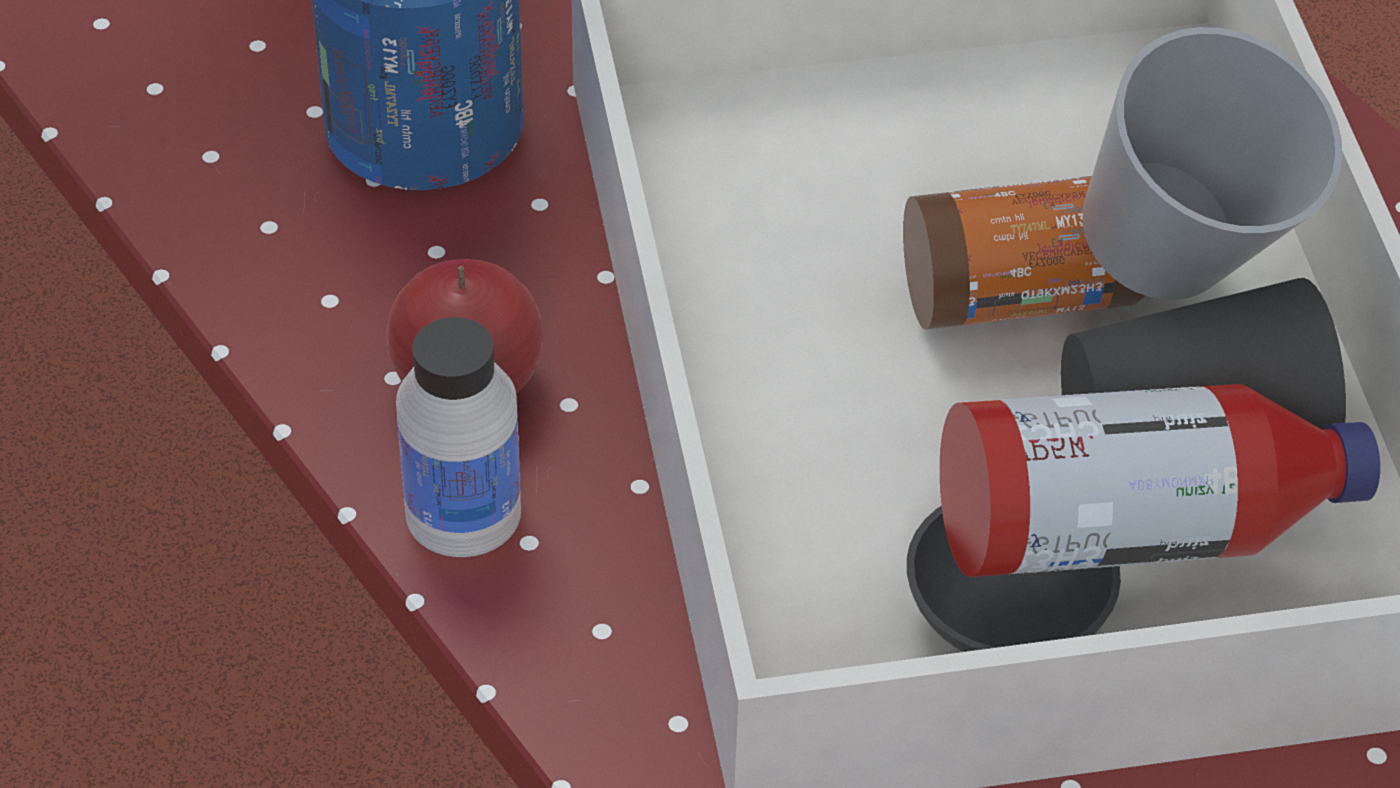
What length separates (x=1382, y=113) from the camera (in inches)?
93.00

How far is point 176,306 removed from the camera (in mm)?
1292

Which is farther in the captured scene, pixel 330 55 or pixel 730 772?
pixel 330 55

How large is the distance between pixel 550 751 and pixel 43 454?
1049 millimetres

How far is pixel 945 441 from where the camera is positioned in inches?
45.55

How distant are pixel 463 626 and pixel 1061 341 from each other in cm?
28.3

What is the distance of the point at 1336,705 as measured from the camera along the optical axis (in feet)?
3.731

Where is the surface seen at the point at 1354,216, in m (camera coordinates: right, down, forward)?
(0.265, -0.072, 1.252)

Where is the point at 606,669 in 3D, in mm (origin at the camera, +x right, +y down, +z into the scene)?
(-35, 104, 1169)

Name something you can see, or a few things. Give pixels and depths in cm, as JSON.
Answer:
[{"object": "bottle", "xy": [1004, 255], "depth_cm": 124.9}]

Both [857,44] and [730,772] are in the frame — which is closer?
[730,772]

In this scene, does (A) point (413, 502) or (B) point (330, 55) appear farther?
(B) point (330, 55)

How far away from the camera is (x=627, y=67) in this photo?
4.508 ft

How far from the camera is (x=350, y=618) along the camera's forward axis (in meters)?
2.023

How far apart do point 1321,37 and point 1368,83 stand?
0.060 meters

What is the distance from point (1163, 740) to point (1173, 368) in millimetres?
146

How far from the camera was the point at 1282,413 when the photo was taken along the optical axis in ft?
3.756

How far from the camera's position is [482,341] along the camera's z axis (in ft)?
3.770
